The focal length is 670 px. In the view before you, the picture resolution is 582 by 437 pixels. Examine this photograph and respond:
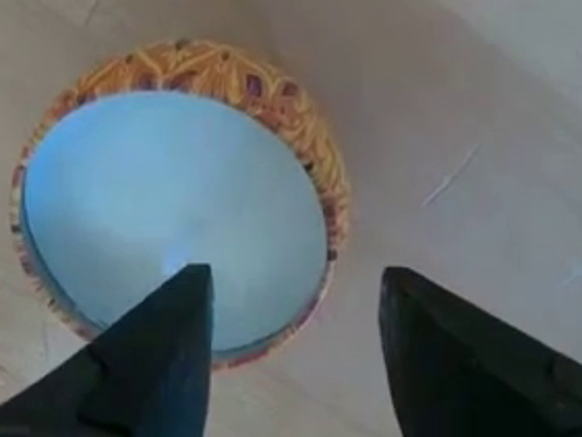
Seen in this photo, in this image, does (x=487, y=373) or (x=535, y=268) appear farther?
(x=535, y=268)

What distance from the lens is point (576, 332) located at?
16.0cm

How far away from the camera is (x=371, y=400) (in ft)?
0.569

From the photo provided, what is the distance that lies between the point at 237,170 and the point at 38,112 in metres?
0.060

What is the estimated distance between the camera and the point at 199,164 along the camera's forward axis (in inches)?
4.44

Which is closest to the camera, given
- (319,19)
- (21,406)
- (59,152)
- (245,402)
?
(21,406)

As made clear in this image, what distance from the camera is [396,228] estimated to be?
0.151 metres

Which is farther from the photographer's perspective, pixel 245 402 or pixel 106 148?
pixel 245 402

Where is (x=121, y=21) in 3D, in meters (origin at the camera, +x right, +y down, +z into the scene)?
(-0.035, -0.041, 0.135)

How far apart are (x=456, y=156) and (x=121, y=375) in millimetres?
95

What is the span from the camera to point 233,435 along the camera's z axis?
0.599 feet

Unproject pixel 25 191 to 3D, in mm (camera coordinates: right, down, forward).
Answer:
(-46, -5, 114)

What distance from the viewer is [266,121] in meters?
0.108

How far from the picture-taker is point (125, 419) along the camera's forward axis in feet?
0.197

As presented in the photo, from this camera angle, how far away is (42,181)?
0.113 metres

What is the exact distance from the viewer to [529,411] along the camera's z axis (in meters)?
0.065

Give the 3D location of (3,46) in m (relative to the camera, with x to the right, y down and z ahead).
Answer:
(-0.062, -0.037, 0.139)

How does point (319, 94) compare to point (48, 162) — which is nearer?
point (48, 162)

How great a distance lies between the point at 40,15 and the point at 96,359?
0.302ft

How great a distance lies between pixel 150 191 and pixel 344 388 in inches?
3.27

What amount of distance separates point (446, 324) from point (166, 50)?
6.3 centimetres

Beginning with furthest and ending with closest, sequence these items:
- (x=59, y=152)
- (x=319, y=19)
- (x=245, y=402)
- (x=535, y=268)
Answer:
1. (x=245, y=402)
2. (x=535, y=268)
3. (x=319, y=19)
4. (x=59, y=152)

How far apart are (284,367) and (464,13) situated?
3.69 inches
